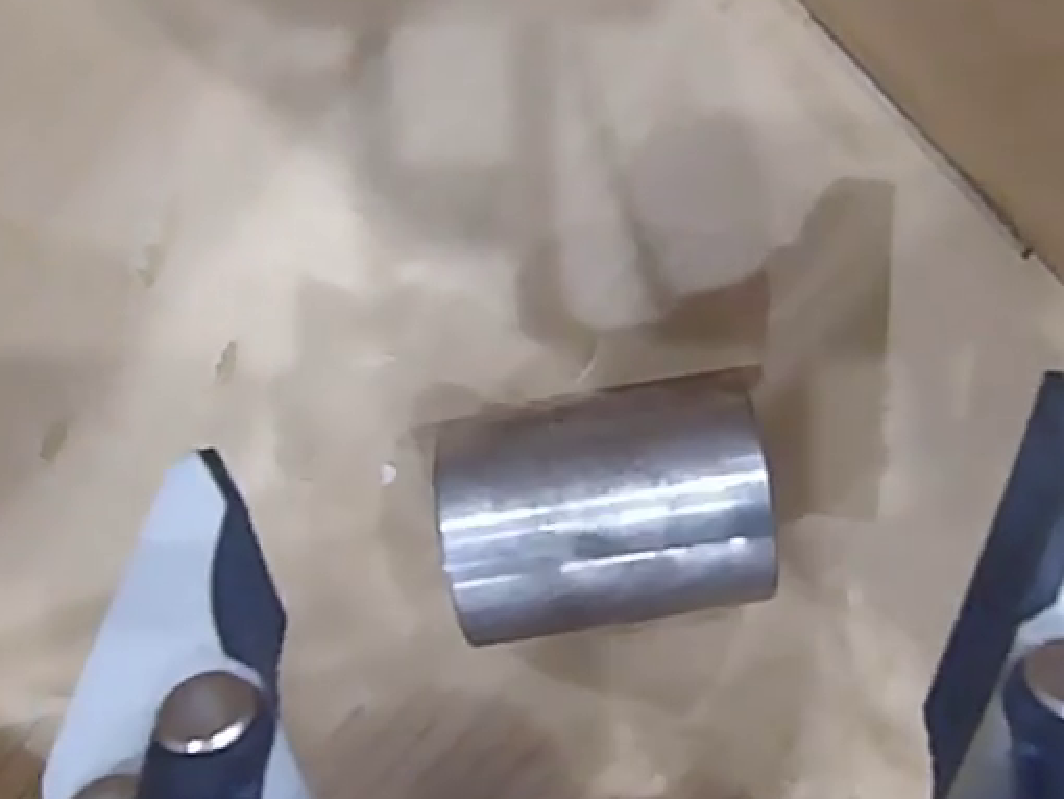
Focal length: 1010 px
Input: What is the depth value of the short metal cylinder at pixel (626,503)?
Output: 6.2 inches
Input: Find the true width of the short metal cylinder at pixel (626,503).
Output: 2.0 inches
